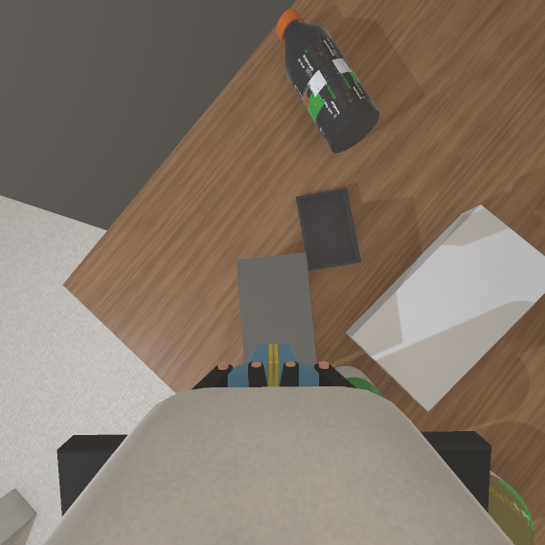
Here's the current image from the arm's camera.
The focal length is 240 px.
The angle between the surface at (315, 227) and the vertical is 90 degrees.
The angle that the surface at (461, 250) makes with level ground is 0 degrees.
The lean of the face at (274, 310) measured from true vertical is 90 degrees.
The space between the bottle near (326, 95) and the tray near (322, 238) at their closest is 4 cm.
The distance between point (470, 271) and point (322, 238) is 15 cm.
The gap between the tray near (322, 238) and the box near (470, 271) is 4 cm.
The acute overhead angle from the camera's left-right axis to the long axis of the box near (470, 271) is 46 degrees.
